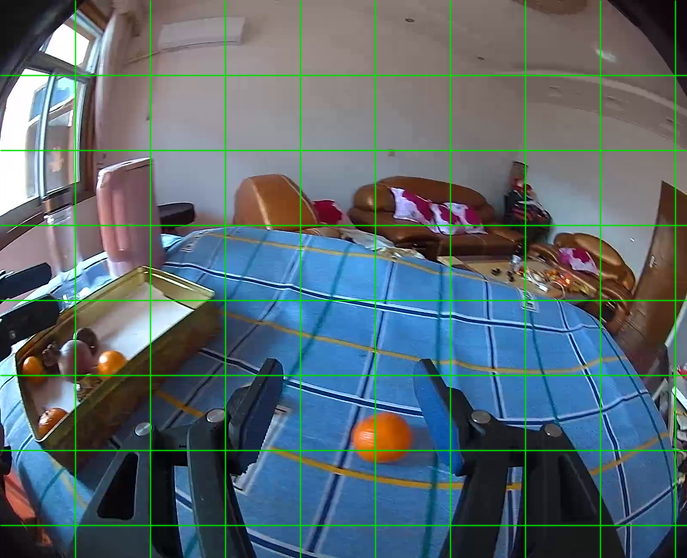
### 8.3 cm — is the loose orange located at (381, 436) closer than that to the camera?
No

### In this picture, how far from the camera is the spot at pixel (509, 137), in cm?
303.1

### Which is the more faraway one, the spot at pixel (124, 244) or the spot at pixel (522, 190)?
spot at pixel (522, 190)

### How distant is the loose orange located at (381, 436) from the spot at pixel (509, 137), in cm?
465.7

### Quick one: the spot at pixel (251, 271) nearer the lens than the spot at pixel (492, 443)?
No

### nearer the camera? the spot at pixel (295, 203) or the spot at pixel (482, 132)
spot at pixel (295, 203)

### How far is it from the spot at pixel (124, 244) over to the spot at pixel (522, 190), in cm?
432.8

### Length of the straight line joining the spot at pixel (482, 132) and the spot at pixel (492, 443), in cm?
409.9

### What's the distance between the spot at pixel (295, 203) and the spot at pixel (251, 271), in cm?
98.5

